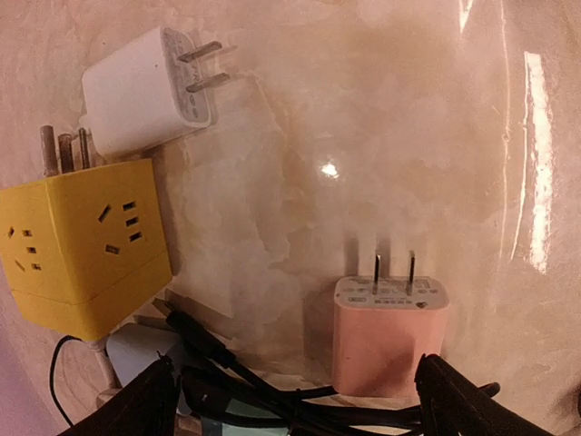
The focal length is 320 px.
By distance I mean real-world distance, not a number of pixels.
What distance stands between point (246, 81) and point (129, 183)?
61mm

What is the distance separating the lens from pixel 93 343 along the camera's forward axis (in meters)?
0.163

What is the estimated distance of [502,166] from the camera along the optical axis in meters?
0.103

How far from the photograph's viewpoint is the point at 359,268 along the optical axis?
4.99 inches

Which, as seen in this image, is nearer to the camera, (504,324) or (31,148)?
(504,324)

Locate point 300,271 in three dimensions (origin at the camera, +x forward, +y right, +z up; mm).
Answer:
(133, 4, -22)

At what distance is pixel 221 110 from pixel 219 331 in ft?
0.341

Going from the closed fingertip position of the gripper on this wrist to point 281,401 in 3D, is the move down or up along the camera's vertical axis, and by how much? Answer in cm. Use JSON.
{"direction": "down", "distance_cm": 2.8}

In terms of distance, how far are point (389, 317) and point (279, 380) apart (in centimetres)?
8.1

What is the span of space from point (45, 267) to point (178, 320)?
6.7cm

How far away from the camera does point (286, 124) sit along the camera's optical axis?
118mm

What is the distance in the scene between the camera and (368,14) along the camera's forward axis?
0.100 m

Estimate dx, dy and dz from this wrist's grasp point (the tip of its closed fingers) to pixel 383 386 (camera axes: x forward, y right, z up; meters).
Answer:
(0.015, 0.034, -0.014)

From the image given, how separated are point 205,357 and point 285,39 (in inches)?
5.52

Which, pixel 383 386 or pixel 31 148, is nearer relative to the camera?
pixel 383 386

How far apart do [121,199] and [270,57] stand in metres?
0.079

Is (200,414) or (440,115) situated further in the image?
(200,414)

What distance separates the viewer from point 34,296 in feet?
0.314

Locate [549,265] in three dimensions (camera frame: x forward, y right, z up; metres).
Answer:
(0.107, 0.112, -0.020)

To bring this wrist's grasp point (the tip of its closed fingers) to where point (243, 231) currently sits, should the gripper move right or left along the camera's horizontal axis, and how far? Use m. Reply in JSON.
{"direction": "left", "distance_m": 0.021}

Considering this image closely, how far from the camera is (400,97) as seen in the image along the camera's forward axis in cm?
10.6

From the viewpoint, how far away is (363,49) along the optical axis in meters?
0.104

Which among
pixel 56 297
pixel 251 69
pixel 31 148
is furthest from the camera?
pixel 31 148

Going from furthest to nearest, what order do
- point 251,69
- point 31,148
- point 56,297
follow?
1. point 31,148
2. point 251,69
3. point 56,297

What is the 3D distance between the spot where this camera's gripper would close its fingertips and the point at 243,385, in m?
0.047

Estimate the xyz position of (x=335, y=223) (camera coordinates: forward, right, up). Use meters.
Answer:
(0.124, 0.017, -0.002)

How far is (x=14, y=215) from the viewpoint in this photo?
8.8 centimetres
